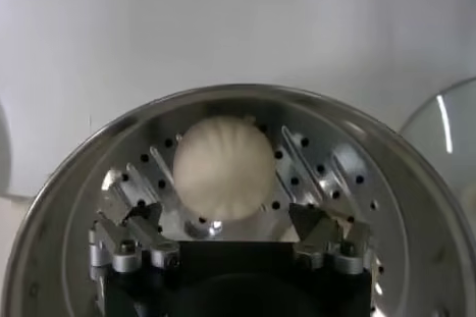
How wide must the gripper open to fit around the baozi? (Unit: centimeters) Digits only. Answer: 7.3
Need depth of the baozi from the camera. (Unit: centimeters) Digits only. Answer: 22.0
